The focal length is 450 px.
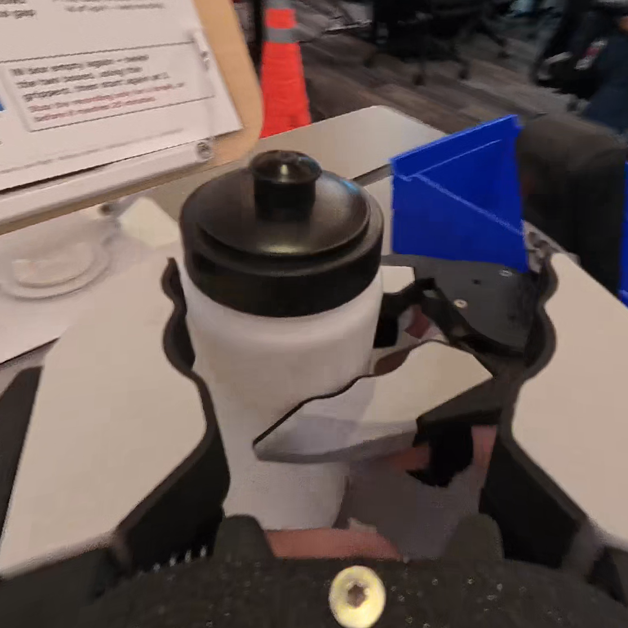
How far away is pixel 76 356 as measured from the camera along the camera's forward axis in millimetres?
92

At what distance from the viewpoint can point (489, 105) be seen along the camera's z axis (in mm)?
2530

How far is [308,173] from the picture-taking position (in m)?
0.133

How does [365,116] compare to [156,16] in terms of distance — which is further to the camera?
[365,116]

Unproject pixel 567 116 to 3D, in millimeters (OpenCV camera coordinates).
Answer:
(103, -80, 168)

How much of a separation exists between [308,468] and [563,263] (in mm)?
154

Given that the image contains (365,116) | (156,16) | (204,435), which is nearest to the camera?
(204,435)

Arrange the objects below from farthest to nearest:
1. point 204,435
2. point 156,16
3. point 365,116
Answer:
point 365,116
point 156,16
point 204,435

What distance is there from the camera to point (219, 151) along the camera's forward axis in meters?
0.358

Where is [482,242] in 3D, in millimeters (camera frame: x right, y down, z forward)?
(141, -60, 361)

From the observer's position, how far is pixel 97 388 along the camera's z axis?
0.085 metres

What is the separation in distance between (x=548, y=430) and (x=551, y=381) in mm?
11

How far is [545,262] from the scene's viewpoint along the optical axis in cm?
10.8

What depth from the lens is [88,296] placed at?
16.08 inches

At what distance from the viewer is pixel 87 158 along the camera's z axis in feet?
0.994

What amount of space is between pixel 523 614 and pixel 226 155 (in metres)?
0.365

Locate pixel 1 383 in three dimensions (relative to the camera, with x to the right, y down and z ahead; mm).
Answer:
(-217, 47, 351)

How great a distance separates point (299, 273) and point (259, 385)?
48 millimetres

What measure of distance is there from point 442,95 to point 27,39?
2765 mm

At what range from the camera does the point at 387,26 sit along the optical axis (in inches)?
120.49

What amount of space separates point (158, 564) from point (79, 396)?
3.1cm
